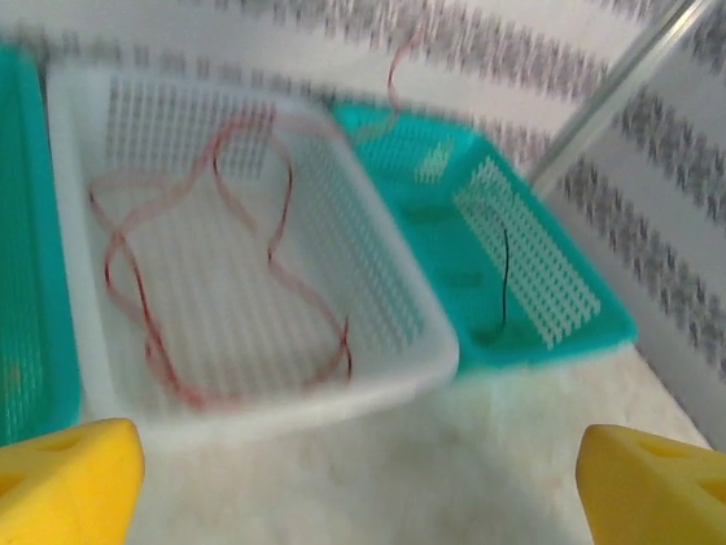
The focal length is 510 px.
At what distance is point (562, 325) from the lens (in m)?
0.60

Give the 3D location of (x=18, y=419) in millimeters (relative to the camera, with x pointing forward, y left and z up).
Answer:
(281, 192, -82)

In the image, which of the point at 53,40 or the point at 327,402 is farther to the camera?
the point at 53,40

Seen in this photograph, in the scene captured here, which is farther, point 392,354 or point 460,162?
point 460,162

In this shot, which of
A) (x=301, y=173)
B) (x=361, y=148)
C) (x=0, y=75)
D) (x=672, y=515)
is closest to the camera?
(x=672, y=515)

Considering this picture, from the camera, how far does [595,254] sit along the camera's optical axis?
33.02 inches

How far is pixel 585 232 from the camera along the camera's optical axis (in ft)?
2.79

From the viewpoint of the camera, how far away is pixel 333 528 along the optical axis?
37.5 cm

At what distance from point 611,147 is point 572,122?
73mm

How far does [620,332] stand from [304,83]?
1.441ft

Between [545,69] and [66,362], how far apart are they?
69.5 cm

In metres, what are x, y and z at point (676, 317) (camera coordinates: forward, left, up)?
(0.742, -0.455, -0.065)

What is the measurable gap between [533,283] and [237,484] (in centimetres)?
42.4

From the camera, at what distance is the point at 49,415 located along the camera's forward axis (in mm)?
244

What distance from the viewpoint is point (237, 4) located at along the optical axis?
1.571 feet

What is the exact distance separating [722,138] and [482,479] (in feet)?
1.87

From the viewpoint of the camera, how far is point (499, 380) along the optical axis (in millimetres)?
556

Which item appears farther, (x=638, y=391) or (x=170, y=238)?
(x=638, y=391)

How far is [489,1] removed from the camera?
0.59 metres

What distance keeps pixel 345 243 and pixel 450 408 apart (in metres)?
0.19

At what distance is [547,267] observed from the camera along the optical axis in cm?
62.0

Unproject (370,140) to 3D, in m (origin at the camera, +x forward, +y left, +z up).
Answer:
(0.623, -0.009, 0.161)

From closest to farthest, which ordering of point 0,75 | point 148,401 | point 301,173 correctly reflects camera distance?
point 148,401
point 0,75
point 301,173
